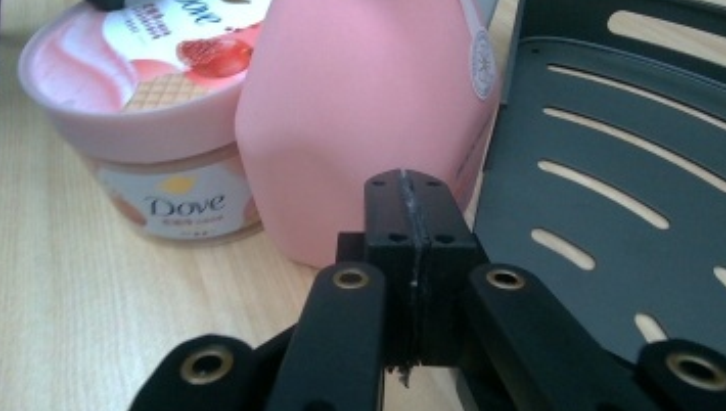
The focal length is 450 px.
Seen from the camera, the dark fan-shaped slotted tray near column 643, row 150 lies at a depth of 8.2 in.
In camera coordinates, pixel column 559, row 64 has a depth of 9.9 in.
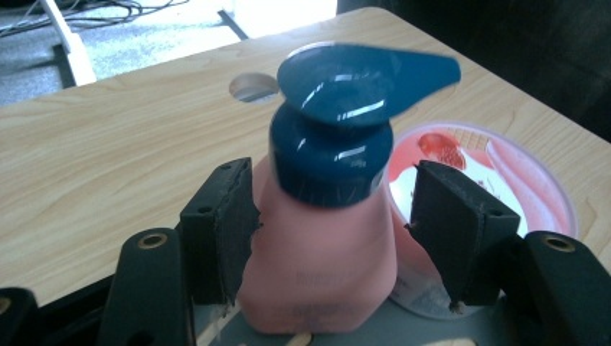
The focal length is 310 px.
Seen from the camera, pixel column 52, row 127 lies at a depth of 10.2 in.
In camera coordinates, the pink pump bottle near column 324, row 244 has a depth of 4.4 in.
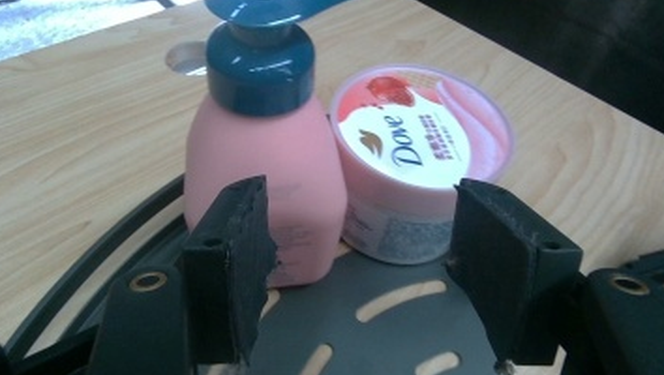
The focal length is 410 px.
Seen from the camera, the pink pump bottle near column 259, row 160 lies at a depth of 5.8 in.
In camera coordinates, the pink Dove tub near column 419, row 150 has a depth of 7.8 in.
